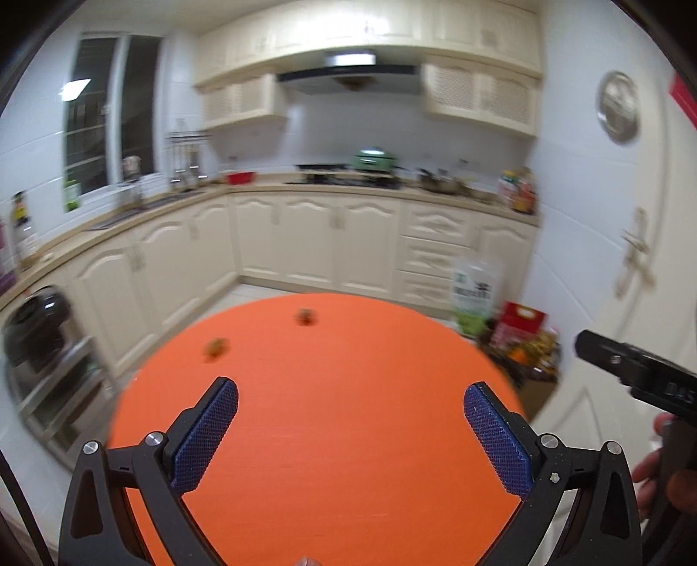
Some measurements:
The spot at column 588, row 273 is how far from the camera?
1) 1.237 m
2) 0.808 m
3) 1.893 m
2
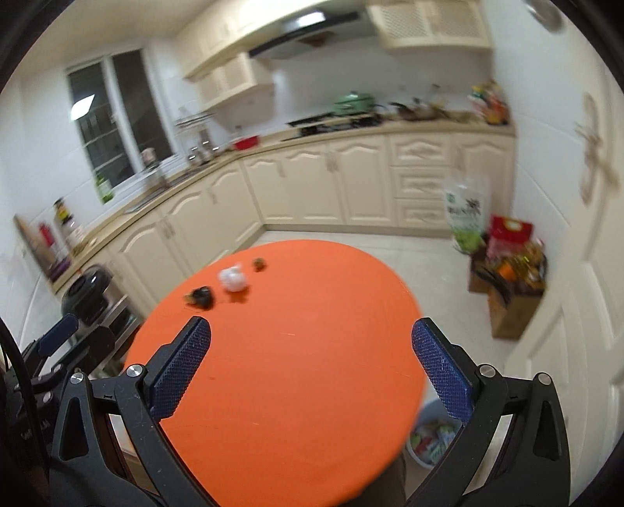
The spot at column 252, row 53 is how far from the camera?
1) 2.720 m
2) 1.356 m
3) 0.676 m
2
